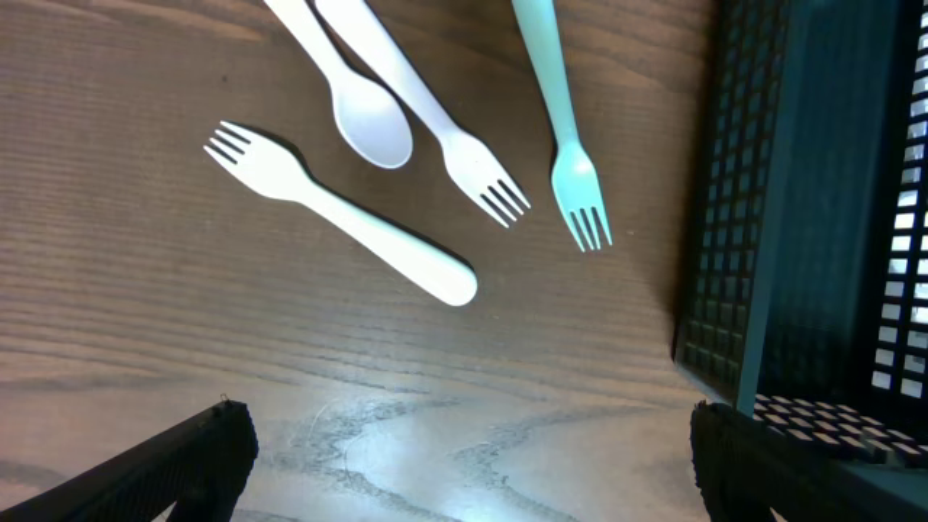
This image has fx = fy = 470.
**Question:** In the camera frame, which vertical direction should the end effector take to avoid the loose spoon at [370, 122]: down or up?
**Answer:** down

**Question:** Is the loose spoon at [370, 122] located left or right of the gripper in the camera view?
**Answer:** left

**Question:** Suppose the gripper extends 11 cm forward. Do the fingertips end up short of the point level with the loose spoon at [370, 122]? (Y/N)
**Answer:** Y

